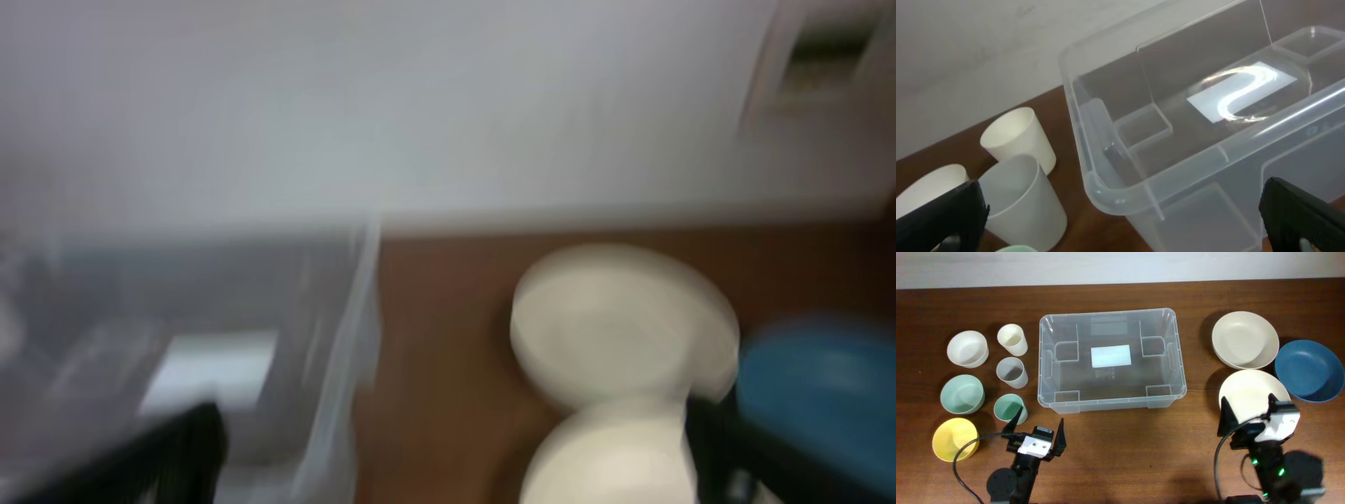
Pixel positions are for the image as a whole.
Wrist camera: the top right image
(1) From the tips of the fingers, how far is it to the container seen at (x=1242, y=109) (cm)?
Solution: approx. 30 cm
